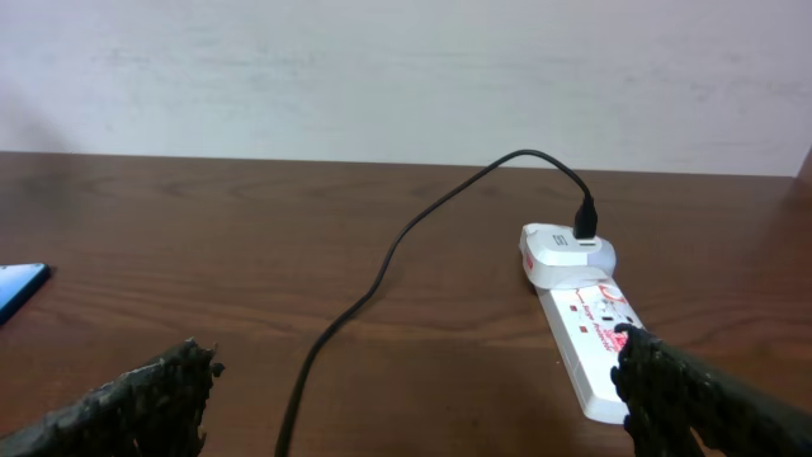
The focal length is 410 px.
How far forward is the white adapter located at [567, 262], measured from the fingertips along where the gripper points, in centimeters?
21.9
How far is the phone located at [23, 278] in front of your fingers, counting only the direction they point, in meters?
0.238
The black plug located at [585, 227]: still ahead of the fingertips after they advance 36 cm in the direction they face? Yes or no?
No.
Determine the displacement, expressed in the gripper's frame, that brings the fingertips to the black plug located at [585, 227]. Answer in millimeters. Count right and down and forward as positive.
(150, 71, 238)
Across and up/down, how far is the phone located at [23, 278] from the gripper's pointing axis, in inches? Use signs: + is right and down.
(-13.4, 4.8)
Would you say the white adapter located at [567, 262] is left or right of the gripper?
right
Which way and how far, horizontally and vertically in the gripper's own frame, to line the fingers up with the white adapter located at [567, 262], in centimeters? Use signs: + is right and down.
(13.2, 9.3)
